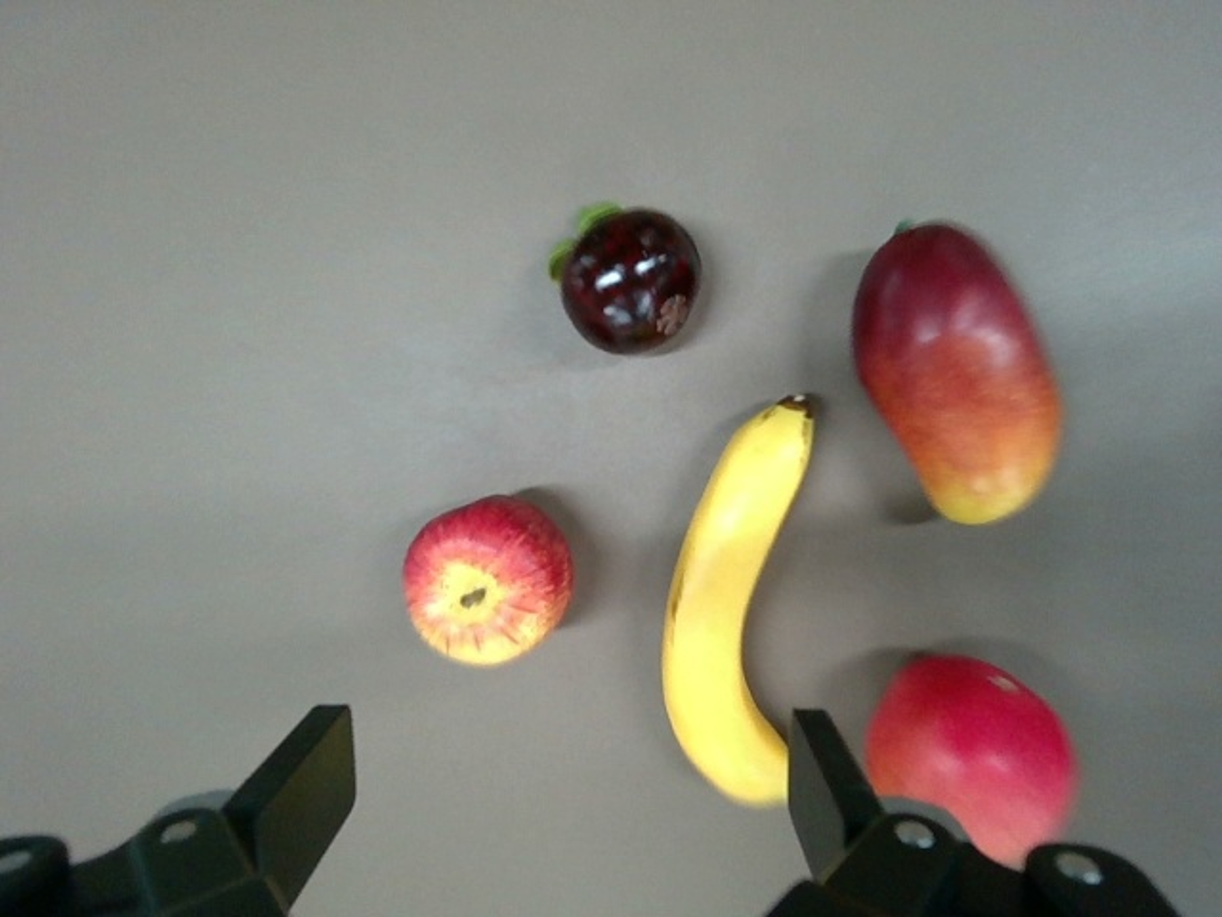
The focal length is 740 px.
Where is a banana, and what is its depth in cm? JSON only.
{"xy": [732, 744], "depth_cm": 32.4}
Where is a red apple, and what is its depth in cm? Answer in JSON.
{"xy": [961, 740], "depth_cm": 28.2}
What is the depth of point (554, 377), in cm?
35.5
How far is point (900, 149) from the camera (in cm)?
32.0
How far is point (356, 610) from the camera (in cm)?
38.4
